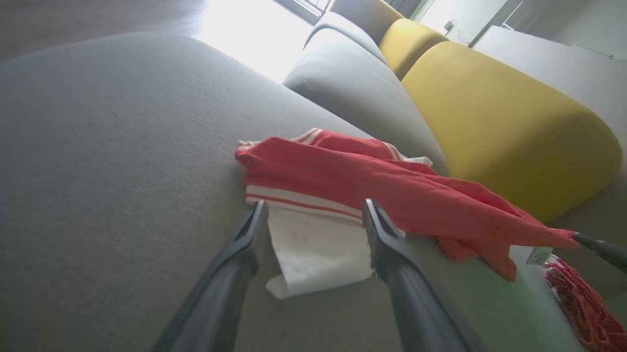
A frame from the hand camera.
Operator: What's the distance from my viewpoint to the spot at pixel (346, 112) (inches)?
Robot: Somewhere near 25.0 inches.
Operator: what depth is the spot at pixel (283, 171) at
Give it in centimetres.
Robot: About 21.1 centimetres.
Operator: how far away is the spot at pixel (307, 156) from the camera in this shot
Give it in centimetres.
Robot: Maybe 21.1 centimetres.
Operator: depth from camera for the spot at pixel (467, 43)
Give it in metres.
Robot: About 1.635 metres.
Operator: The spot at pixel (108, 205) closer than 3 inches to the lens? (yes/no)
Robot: No
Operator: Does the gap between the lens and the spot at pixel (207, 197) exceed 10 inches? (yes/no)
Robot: No
